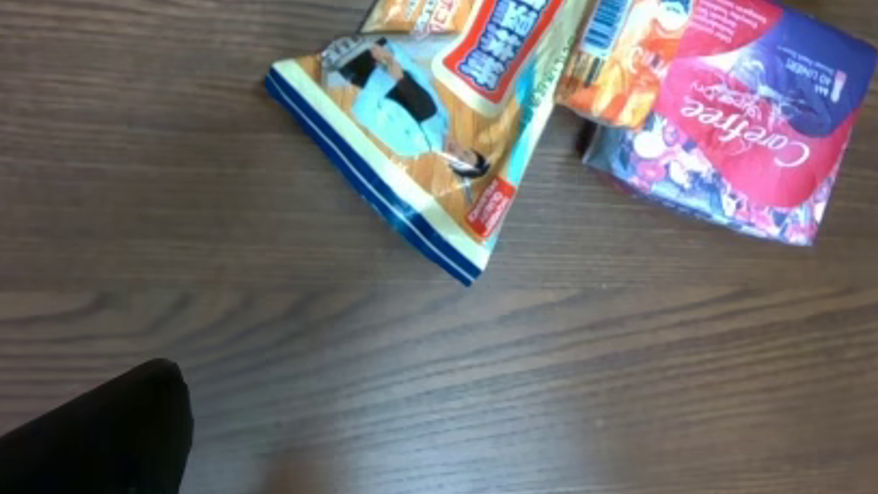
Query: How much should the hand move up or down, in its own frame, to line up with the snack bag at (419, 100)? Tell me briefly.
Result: Shift 5.3 centimetres down.
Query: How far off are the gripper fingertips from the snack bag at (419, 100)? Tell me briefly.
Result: roughly 25.3 centimetres
